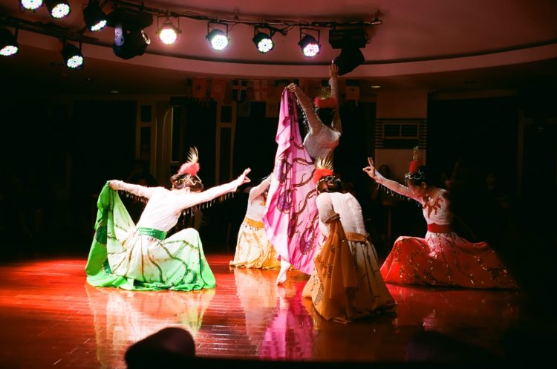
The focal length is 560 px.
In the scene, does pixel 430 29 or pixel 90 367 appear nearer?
pixel 90 367

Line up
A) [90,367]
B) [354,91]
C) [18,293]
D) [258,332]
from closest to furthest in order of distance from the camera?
[90,367] < [258,332] < [18,293] < [354,91]

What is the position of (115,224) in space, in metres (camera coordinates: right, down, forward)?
(-1.68, 0.41, 5.72)

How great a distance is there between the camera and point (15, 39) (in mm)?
6387

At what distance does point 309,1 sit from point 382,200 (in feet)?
11.7

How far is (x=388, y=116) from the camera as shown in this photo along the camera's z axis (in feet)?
32.7

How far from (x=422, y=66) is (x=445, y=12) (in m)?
1.42

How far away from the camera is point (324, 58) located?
8.48 m

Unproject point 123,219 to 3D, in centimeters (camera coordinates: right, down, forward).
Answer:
(-161, 36, 580)

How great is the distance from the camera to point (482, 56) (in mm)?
7816

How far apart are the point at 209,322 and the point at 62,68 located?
6.22m

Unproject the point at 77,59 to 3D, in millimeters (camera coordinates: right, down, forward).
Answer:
(-2532, -1582, 7016)

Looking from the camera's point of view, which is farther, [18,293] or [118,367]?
[18,293]

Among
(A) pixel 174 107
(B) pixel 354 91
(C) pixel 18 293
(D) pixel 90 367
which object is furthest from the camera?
(A) pixel 174 107

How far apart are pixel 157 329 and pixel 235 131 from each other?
277 inches

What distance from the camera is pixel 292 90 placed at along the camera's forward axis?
5.29 metres

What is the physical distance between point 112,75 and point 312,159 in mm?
4784

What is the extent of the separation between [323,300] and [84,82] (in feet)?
23.7

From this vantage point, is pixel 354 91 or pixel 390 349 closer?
pixel 390 349

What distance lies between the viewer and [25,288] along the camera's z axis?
5.15 metres

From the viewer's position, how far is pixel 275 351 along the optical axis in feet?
11.0

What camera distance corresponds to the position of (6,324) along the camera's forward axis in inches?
152

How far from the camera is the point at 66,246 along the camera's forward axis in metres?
8.36
